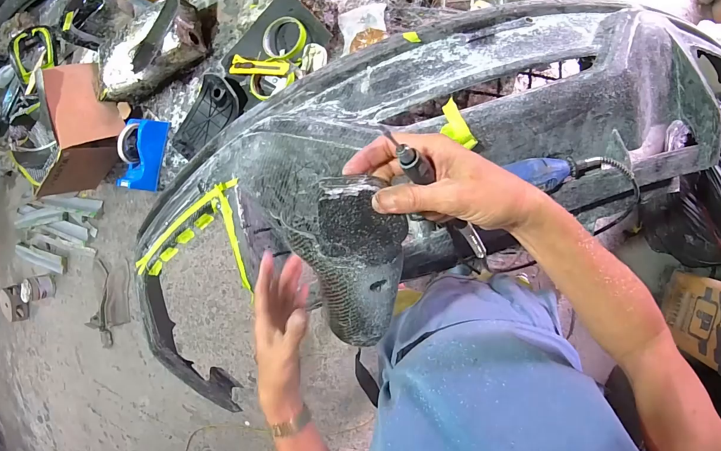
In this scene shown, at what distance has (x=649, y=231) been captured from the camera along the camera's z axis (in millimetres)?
1177

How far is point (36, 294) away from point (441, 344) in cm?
270.2

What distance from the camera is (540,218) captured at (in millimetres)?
262

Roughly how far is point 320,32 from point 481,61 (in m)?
0.310

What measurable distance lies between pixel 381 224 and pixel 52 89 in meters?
0.821

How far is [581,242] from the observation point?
0.265m

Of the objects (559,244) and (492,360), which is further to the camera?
(492,360)

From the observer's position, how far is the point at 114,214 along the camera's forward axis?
1715 millimetres

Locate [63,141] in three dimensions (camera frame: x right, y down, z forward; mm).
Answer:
(-587, -182, 534)

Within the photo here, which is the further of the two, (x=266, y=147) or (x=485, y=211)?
(x=266, y=147)

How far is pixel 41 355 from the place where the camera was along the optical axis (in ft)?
6.680

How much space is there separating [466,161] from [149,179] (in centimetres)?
70.3

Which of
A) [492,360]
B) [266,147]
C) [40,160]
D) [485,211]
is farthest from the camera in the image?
[40,160]

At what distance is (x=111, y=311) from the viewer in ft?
5.538

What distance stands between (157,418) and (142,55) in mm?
2075

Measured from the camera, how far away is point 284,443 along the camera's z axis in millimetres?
369

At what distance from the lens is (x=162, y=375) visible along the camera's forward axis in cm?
172.9

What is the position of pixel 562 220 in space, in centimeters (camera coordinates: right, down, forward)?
(16.3, -0.6, 26.1)

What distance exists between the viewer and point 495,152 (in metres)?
0.445

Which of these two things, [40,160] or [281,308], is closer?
[281,308]

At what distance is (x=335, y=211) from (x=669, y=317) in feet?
5.107

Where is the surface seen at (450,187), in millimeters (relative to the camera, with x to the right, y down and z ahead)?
(64, -27, 254)

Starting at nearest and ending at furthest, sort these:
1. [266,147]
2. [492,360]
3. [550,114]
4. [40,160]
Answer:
[492,360] < [550,114] < [266,147] < [40,160]
